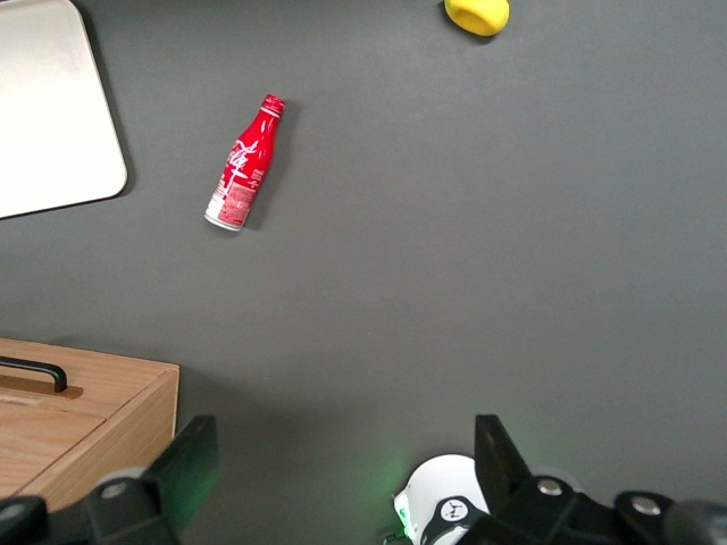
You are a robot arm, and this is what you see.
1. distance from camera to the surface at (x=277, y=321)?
Looks like 67.3 cm.
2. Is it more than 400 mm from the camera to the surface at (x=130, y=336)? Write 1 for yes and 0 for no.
1
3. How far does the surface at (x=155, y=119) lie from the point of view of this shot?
61.4 cm or so.
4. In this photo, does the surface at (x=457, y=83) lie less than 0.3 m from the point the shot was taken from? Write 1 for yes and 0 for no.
0
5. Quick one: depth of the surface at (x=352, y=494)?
About 73.4 cm.
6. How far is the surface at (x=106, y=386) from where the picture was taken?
Maybe 58.6 cm.
